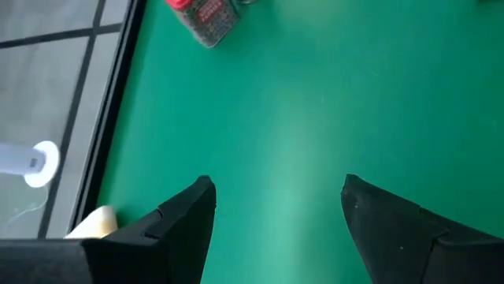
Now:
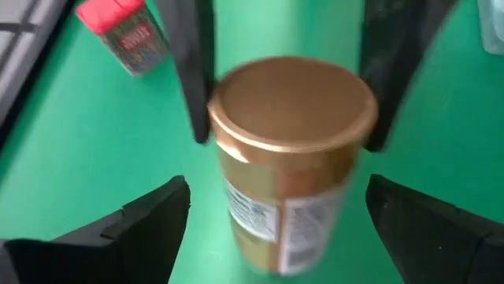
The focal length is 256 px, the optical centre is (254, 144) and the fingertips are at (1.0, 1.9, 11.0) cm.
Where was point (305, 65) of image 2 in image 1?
out of view
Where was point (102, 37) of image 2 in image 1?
[182, 12]
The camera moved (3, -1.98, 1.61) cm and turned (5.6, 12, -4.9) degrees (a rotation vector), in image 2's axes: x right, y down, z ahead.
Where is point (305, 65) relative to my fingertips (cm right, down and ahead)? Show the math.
Same point in image 1: out of view, so can't triangulate
Depth ≈ 10.3 cm
Right of the camera = (x - centre x) * depth / focal length = (305 - 254) * 10.3 / 256 = 2.1 cm
Down from the camera = (y - centre y) * depth / focal length = (65 - 144) * 10.3 / 256 = -3.2 cm
From the fingertips = (right, down, depth) - fingertips = (2.1, -3.2, 10.3) - (1.0, 1.9, 11.0) = (1.1, -5.1, -0.7) cm
Between the fingers? no
